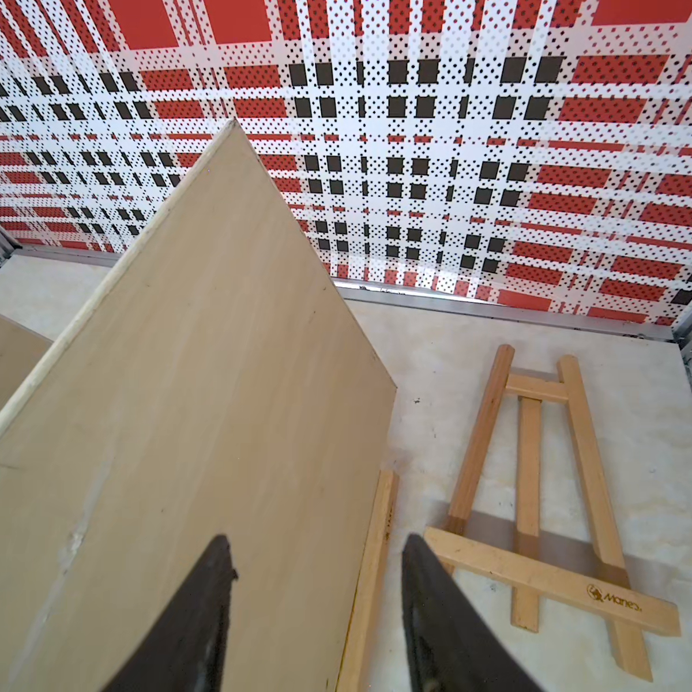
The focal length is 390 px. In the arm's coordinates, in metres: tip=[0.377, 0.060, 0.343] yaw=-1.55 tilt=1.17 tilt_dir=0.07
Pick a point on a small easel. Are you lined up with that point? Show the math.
Small easel: at (631, 611)
Going straight down, the gripper lands at: (349, 653)
Error right in the picture ≈ 0.222 m
Error up in the picture ≈ 0.024 m
Picture right, in the arm's axes = (cos(yaw), sin(yaw)) = (cos(-1.55), sin(-1.55)) = (0.021, -1.000)
Picture up, in the arm's axes = (-sin(yaw), cos(yaw)) = (1.000, 0.021)
Move = error right × picture right + error up × picture up = 0.222 × (0.021, -1.000) + 0.024 × (1.000, 0.021) = (0.029, -0.221) m
Goal = tip + move = (0.377, 0.060) + (0.029, -0.221) = (0.406, -0.161) m
Length of the move = √(0.029² + (-0.221)²) = 0.223 m
Lined up (within 0.02 m)? 0.223 ≥ 0.02, so no
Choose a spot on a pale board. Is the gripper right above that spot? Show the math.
Pale board: at (197, 416)
Going straight down, the gripper lands at: (349, 653)
Error right in the picture ≈ -0.070 m
Error up in the picture ≈ 0.082 m
Picture right, in the arm's axes = (cos(yaw), sin(yaw)) = (cos(-1.55), sin(-1.55)) = (0.021, -1.000)
Picture up, in the arm's axes = (-sin(yaw), cos(yaw)) = (1.000, 0.021)
Move = error right × picture right + error up × picture up = -0.070 × (0.021, -1.000) + 0.082 × (1.000, 0.021) = (0.081, 0.072) m
Goal = tip + move = (0.377, 0.060) + (0.081, 0.072) = (0.458, 0.132) m
Length of the move = √(0.081² + 0.072²) = 0.108 m
Lined up (within 0.02 m)? 0.108 ≥ 0.02, so no
